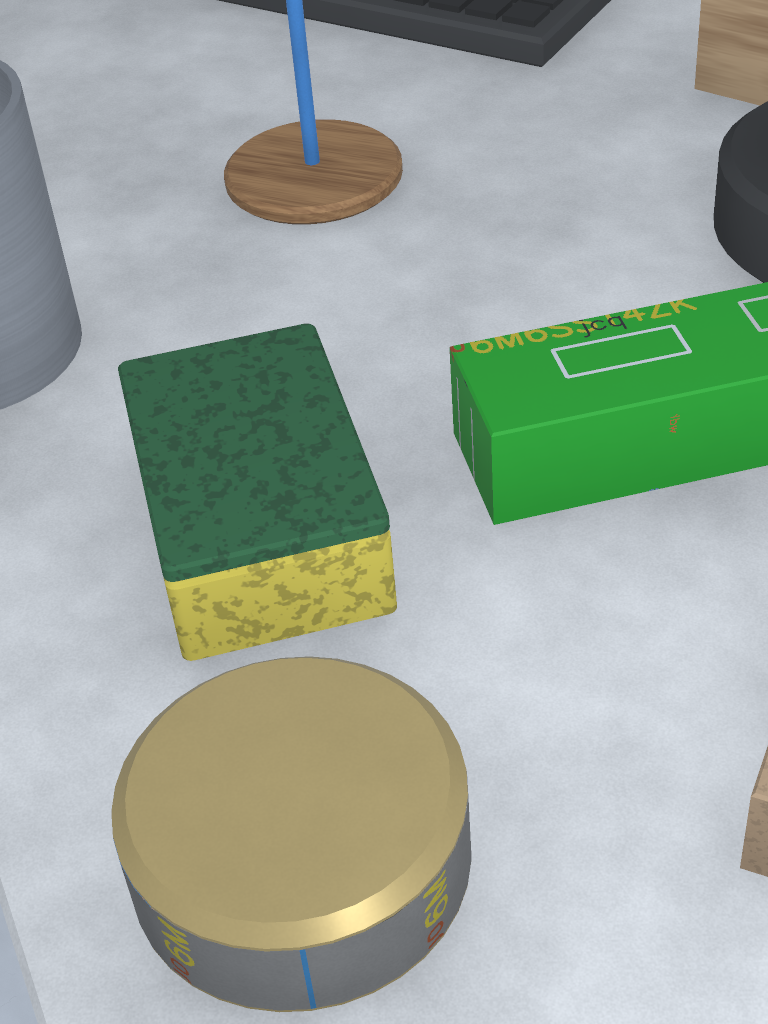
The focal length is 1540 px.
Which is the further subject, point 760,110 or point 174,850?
point 760,110

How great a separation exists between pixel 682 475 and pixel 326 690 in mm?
153

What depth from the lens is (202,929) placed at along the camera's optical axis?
33.9cm

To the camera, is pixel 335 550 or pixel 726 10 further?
pixel 726 10

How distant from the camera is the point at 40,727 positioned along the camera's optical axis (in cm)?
42.7

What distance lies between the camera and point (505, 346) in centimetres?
47.9

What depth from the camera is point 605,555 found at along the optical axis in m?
0.461

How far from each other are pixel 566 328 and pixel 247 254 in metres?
0.161

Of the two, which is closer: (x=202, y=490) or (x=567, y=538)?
(x=202, y=490)

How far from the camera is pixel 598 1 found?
716mm

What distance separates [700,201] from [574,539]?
0.196m

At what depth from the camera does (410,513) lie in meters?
0.480

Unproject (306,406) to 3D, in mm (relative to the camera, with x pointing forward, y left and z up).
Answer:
(460, 23, 32)

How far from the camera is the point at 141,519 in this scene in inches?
19.16

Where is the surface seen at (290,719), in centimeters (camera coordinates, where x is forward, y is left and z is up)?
(37.7, 2.3, -5.1)

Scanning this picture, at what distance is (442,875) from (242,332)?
0.859 feet

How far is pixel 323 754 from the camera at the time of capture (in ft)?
1.209
